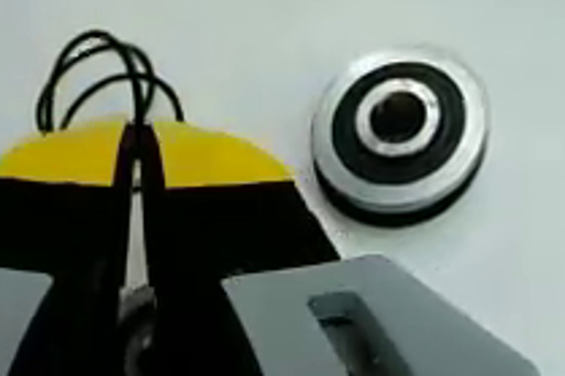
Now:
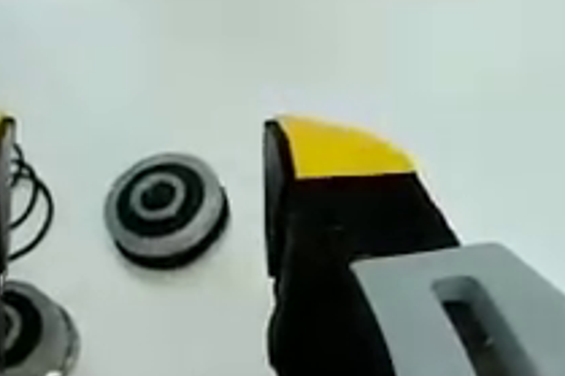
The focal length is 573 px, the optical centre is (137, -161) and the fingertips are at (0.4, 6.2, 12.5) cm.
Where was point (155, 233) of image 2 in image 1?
[393, 177]
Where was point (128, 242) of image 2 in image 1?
[351, 188]
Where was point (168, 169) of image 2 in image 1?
[409, 74]
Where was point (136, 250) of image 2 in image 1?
[364, 200]
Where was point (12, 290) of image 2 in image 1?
[145, 302]
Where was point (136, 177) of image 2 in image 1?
[356, 88]
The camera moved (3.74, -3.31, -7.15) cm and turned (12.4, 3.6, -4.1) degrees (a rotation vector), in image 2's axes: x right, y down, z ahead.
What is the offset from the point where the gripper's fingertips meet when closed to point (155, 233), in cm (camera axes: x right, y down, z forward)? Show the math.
In image 1: (393, 177)
Lens distortion: too large to triangulate
Depth ≈ 15.5 cm
Right of the camera ≈ 0.6 cm
Down from the camera ≈ 12.9 cm
From the fingertips = (right, down, depth) - fingertips = (0.6, 12.9, 15.5) - (0.4, 6.2, 12.5) = (0.2, 6.7, 3.0) cm
Would the fingertips close on that exact spot? no
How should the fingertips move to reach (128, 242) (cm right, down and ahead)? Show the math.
In image 1: (351, 188)
Lens distortion: too large to triangulate
Depth ≈ 15.6 cm
Right of the camera ≈ -0.3 cm
Down from the camera ≈ 13.3 cm
From the fingertips = (right, down, depth) - fingertips = (-0.3, 13.3, 15.6) - (0.4, 6.2, 12.5) = (-0.7, 7.1, 3.1) cm
Would the fingertips close on that exact spot? no
